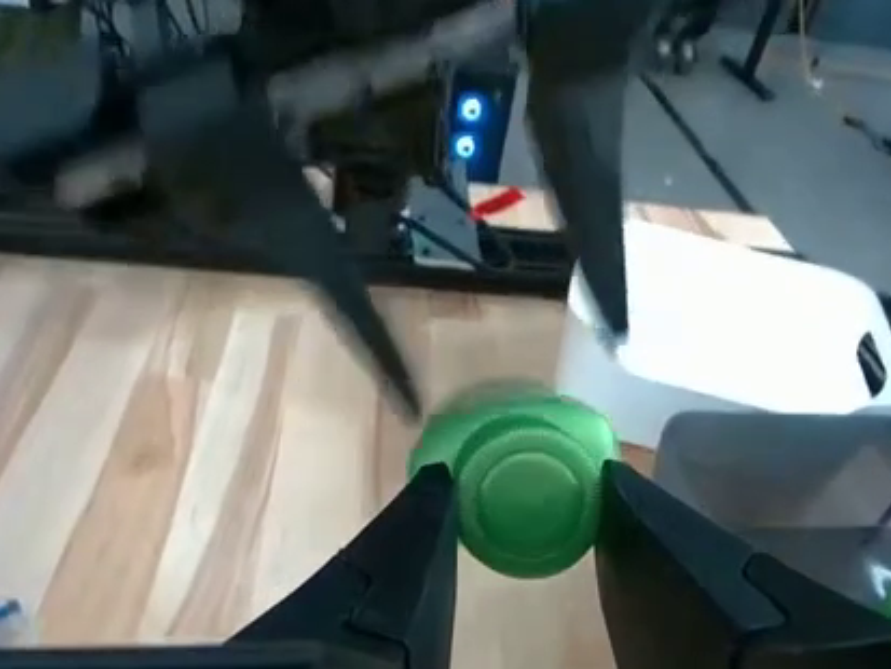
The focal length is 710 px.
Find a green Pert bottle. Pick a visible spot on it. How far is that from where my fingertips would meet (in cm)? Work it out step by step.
Where the fingertips would meet: pixel (540, 504), depth: about 10.9 cm
Green Pert bottle: pixel (525, 443), depth: about 10.4 cm
Forward = object depth - fingertip depth = 10.4 - 10.9 = -0.5 cm
Right of the fingertips: about -0.3 cm
Down from the fingertips: about -1.0 cm
Distance = sqrt(forward^2 + right^2 + down^2) = sqrt((-0.5)^2 + (-0.3)^2 + (-1.0)^2) = 1.2 cm
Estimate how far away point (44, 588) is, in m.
0.304
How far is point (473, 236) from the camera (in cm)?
53.1
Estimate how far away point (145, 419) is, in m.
0.386
